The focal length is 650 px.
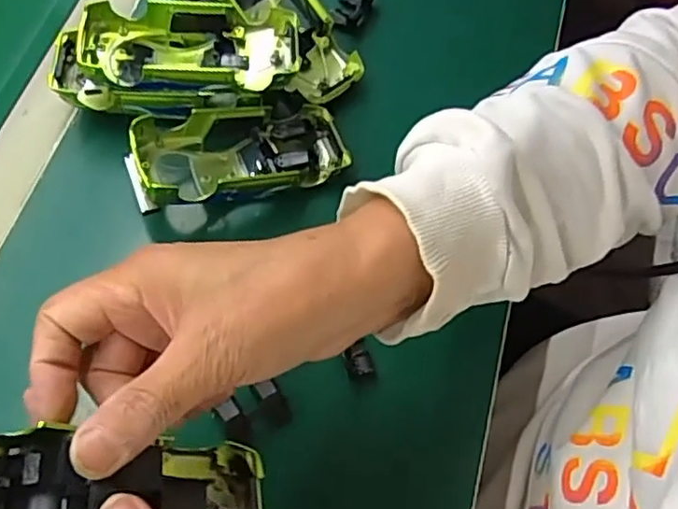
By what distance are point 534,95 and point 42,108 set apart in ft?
1.013

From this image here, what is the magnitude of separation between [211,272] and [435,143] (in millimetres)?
115

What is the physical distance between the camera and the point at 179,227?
410 millimetres

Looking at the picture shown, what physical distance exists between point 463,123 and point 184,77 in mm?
181

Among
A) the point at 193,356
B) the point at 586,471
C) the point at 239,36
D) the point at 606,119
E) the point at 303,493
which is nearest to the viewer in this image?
the point at 193,356

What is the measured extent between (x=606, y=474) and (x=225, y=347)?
0.676 ft

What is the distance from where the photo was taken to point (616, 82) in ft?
0.977

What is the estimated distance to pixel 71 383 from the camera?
23.6 centimetres

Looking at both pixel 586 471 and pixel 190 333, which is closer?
pixel 190 333

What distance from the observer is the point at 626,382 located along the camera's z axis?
1.116 ft

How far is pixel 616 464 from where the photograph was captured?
1.045 feet

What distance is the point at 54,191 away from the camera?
1.303 ft

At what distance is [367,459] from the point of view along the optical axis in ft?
1.263

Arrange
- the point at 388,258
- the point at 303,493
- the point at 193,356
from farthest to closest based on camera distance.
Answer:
the point at 303,493 → the point at 388,258 → the point at 193,356

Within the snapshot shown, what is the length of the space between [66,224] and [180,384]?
225mm

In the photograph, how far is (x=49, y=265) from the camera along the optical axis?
38.7 centimetres

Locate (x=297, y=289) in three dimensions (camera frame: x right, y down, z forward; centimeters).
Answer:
(-1.5, 1.2, 23.0)

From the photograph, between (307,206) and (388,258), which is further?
(307,206)

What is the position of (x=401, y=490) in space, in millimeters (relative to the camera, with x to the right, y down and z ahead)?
(35, 139, 380)

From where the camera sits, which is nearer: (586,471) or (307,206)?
(586,471)

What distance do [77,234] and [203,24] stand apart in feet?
0.508

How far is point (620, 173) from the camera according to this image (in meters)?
0.295

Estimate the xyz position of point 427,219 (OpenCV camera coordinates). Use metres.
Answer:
(0.033, -0.013, 0.253)
